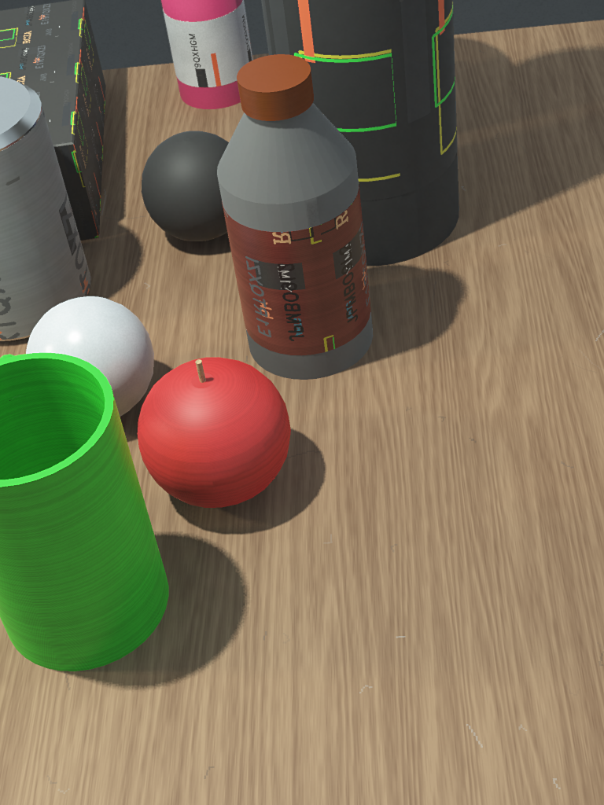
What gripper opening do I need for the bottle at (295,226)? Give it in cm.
5.8 centimeters
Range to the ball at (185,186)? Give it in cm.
63.3 centimeters
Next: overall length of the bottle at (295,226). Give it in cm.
14.7 centimeters
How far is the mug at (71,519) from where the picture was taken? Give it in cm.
42.9 centimeters
